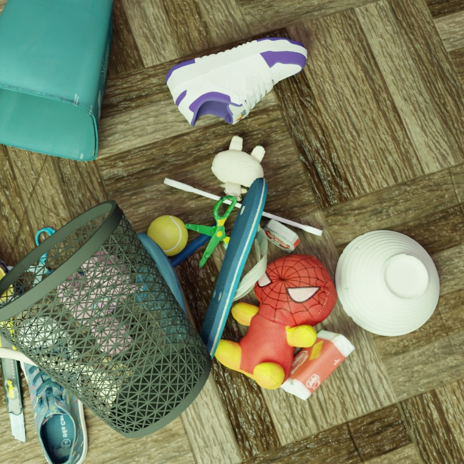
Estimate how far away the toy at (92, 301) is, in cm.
90.0
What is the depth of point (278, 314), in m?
0.861
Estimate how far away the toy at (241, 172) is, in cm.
97.7
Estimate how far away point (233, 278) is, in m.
0.844
